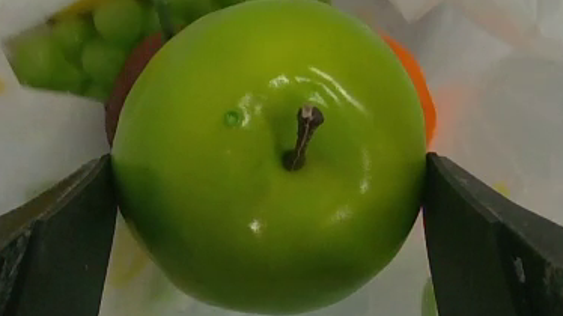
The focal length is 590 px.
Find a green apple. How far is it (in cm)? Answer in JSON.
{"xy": [285, 193], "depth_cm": 12.1}
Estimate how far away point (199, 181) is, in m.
0.12
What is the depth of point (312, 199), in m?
0.12
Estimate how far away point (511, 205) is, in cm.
11.1
